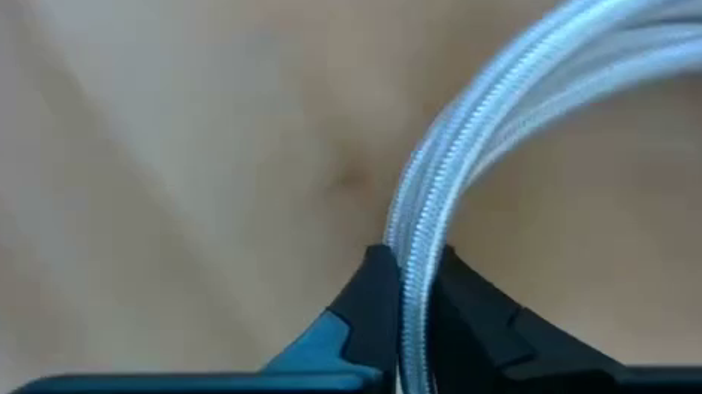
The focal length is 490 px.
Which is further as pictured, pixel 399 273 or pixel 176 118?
pixel 176 118

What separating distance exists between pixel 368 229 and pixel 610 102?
6.2cm

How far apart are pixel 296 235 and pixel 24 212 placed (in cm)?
7.9

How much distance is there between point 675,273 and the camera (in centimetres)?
11.0

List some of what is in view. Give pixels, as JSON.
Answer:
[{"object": "white USB cable coil", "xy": [613, 88]}]

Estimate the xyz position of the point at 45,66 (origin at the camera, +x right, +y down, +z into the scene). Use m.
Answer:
(-0.078, -0.033, 0.126)

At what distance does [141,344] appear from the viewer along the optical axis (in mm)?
142

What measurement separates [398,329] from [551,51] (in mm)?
58

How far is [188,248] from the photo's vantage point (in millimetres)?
132

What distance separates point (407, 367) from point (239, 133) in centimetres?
6.8

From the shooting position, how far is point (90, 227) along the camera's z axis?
136 mm

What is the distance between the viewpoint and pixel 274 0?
112mm

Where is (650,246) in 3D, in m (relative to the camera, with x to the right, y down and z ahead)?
(0.069, 0.012, 0.109)

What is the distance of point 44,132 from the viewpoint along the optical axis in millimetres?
132

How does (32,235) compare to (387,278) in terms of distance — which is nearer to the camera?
(387,278)

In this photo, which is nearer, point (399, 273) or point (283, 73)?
point (399, 273)

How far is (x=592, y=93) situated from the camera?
10.0 cm

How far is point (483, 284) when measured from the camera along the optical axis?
87 millimetres
